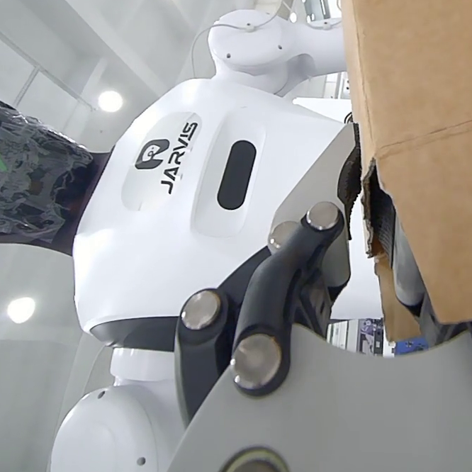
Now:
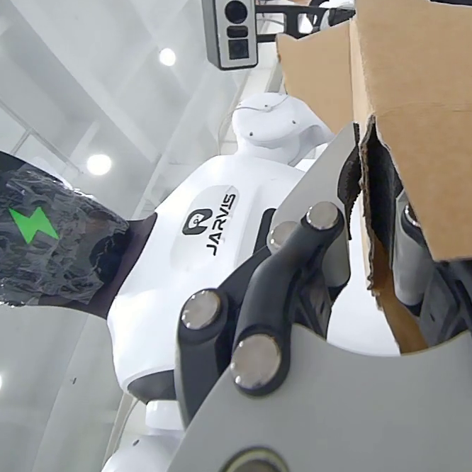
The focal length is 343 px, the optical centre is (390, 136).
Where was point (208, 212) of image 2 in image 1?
[165, 143]
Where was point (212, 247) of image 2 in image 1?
[168, 184]
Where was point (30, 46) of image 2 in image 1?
out of view
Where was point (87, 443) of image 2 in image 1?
hidden
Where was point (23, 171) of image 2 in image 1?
out of view
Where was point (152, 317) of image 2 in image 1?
[106, 260]
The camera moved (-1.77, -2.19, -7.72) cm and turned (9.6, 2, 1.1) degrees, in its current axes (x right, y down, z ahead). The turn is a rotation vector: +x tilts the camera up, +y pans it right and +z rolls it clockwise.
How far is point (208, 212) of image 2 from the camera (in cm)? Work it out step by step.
Match in image 1: (165, 143)
Lens distortion: small
With the camera's turn undone = (165, 143) rotated by (-9.6, -2, -1.1) degrees = (144, 207)
Shift in x = 144 − 208 = -64 px
Pixels from centre = 144 − 390 = -246 px
Depth = (focal length × move right − pixels from centre × move ahead) / shift = (343 × (-1.77) − (-246) × (-7.72)) / (-64) = (-607.11 − 1899.12) / (-64) = -2506.23 / (-64) = 39.2 cm
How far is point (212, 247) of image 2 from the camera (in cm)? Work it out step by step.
Match in image 1: (168, 184)
Lens distortion: small
With the camera's turn undone = (168, 184) rotated by (-9.6, -2, -1.1) degrees = (143, 251)
Shift in x = 143 − 212 = -69 px
Pixels from centre = 143 − 390 = -247 px
Depth = (focal length × move right − pixels from centre × move ahead) / shift = (343 × (-1.77) − (-247) × (-7.72)) / (-69) = (-607.11 − 1906.84) / (-69) = -2513.95 / (-69) = 36.4 cm
